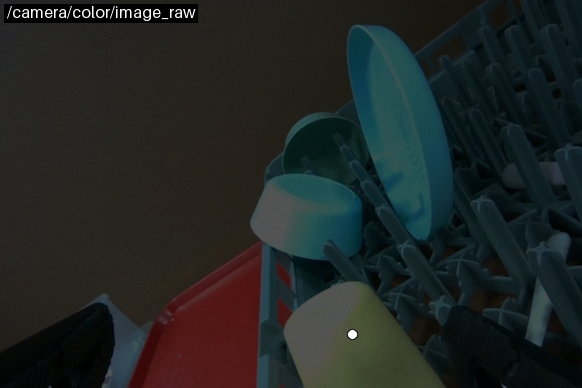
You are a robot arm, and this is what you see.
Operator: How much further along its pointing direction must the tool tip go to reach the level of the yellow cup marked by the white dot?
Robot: about 2.4 inches
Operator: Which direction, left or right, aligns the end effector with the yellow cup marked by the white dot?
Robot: right
